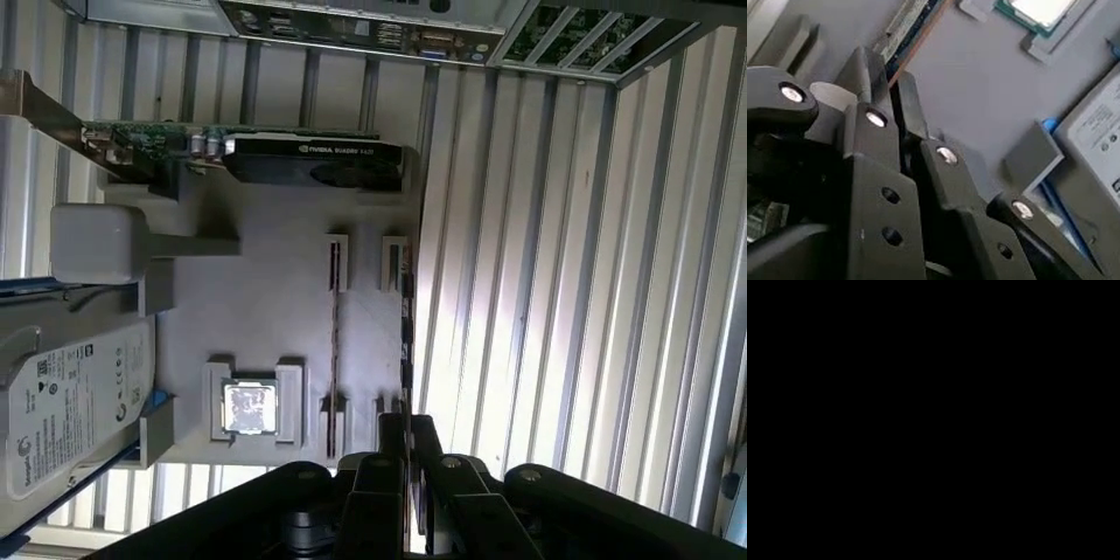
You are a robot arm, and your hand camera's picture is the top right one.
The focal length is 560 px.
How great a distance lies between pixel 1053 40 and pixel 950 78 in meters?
0.059

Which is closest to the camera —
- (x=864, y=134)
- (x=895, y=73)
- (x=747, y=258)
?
(x=747, y=258)

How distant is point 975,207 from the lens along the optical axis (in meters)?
0.116

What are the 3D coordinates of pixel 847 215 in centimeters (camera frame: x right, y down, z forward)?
(-1.3, 1.1, 8.3)

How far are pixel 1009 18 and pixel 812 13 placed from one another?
10.6cm

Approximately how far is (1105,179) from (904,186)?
21.5cm

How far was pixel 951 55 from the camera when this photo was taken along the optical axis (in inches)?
12.31

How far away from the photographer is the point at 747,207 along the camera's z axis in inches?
3.95

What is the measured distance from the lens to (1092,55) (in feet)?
1.068

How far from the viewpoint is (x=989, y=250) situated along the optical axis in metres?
0.094

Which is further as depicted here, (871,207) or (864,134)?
(864,134)

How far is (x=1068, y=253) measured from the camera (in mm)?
115

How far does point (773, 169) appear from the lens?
10.2cm

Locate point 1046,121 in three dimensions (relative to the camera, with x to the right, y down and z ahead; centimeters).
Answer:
(6.5, -1.1, 34.3)

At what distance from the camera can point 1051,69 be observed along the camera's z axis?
1.071 feet

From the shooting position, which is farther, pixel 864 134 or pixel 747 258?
pixel 864 134

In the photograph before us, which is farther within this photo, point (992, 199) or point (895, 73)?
point (895, 73)

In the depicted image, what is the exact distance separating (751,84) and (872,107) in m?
0.034

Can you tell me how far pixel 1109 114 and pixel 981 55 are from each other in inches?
2.92

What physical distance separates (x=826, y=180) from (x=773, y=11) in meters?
0.207

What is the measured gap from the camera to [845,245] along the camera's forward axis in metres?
0.077

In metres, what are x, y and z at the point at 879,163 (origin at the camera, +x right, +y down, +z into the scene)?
(-0.010, 0.004, 0.102)

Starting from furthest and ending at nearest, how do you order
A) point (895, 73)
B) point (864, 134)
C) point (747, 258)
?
point (895, 73) > point (864, 134) > point (747, 258)
